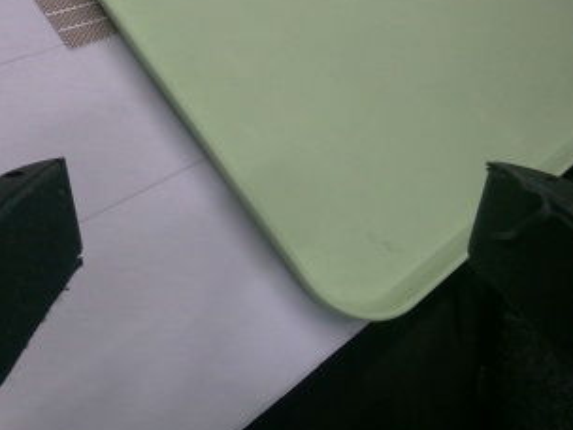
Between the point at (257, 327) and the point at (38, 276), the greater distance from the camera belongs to the point at (257, 327).
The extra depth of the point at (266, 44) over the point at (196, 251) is 5.8 centimetres.
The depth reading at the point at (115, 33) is 21.4 centimetres.
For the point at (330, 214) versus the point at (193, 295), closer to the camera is the point at (193, 295).
